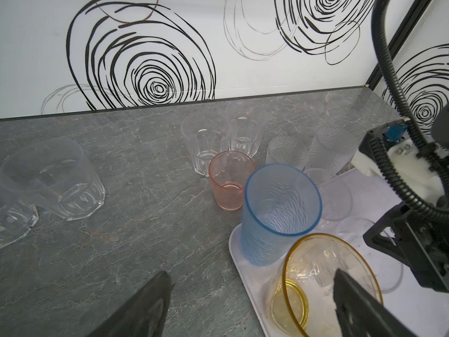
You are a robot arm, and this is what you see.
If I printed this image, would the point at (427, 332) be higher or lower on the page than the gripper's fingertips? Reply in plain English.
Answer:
The point at (427, 332) is lower in the image.
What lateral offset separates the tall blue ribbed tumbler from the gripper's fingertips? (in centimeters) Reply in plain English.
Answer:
It comes to 5.6 cm to the right.
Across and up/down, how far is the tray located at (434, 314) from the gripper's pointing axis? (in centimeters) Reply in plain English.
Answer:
Shift 27.5 cm to the right and 21.7 cm down.
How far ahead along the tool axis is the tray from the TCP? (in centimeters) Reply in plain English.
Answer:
Roughly 9.8 cm.
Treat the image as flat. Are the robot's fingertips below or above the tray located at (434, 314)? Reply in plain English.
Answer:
In the image, the robot's fingertips are above the tray located at (434, 314).
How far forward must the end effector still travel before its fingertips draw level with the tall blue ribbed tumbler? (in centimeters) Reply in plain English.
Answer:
It's 13.8 cm.
